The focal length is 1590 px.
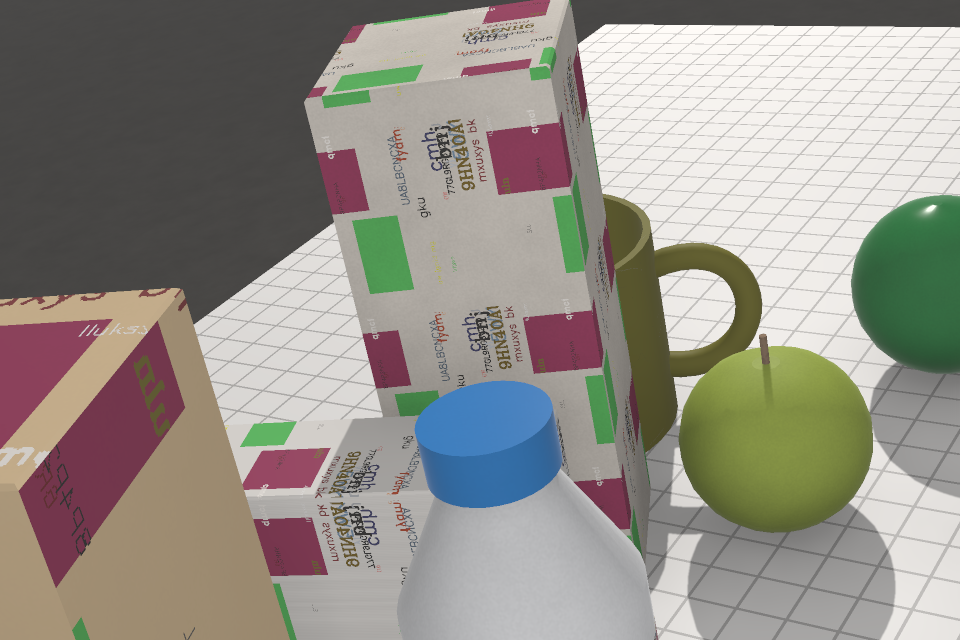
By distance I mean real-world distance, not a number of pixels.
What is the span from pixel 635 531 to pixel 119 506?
0.933 feet

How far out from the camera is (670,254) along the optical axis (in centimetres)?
58.2

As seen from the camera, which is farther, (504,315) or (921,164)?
(921,164)

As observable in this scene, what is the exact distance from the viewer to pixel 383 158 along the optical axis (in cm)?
45.0

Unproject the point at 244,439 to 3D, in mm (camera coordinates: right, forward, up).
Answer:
(-72, 482, -36)

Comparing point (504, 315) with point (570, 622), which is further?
point (504, 315)

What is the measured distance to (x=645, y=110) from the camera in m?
0.904

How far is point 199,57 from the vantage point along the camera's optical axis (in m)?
3.898

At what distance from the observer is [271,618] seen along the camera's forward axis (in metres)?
0.306

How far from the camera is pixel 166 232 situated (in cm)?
292.0

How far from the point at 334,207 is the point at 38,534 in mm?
239

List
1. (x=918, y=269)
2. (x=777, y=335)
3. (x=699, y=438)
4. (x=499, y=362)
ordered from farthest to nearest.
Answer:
(x=777, y=335) → (x=918, y=269) → (x=699, y=438) → (x=499, y=362)

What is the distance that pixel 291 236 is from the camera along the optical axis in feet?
9.161

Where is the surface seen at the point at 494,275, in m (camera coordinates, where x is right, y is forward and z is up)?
(0.004, 0.463, 0.013)

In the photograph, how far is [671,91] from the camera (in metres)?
0.923

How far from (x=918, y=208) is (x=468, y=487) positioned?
0.307m

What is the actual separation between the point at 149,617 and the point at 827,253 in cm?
49.8
